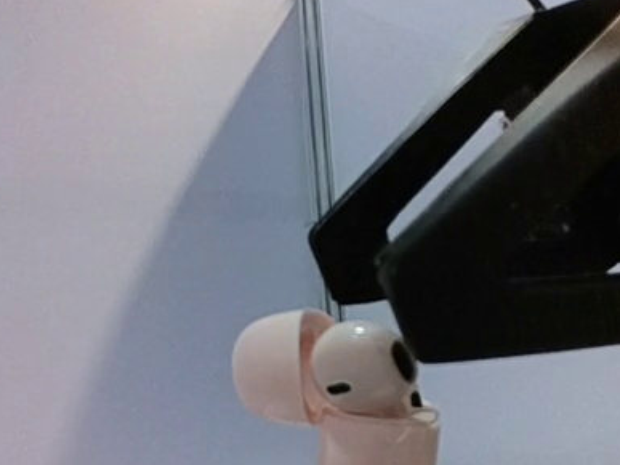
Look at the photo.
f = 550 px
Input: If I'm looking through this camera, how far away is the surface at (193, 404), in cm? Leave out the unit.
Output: 68
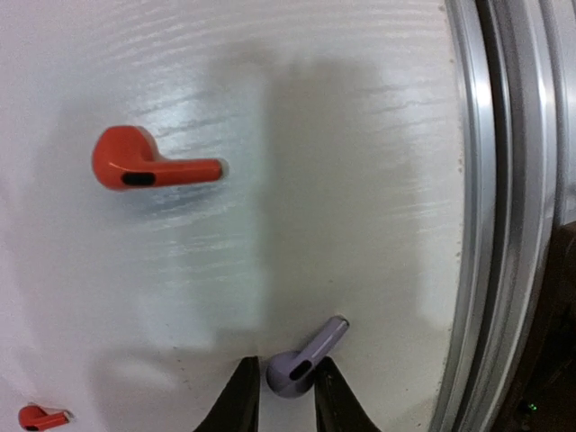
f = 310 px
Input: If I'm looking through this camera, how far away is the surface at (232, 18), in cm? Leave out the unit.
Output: 7
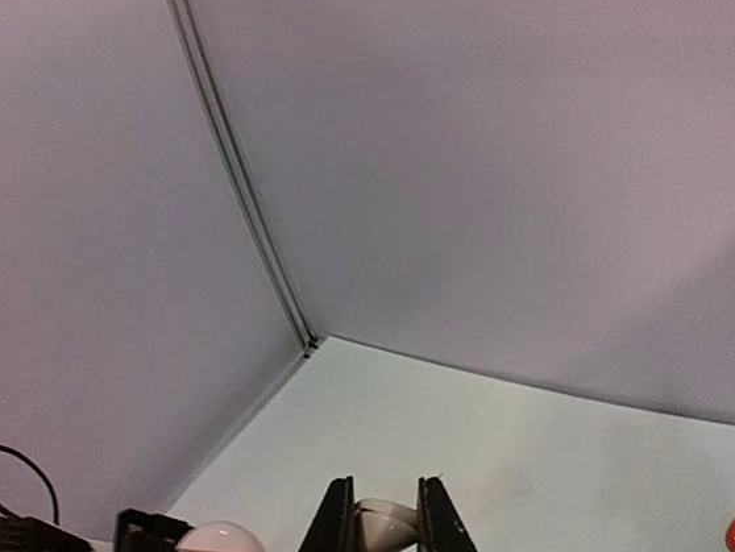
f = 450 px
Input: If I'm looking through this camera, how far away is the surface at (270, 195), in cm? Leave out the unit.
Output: 76
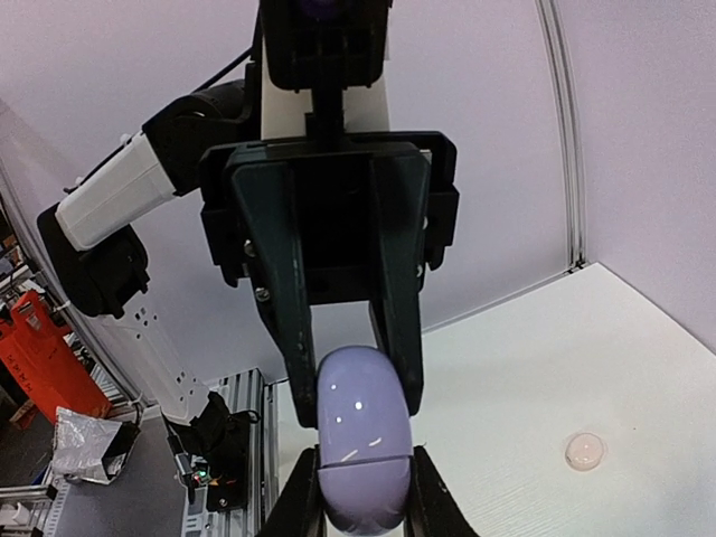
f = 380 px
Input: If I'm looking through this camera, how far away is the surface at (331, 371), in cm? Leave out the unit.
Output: 8
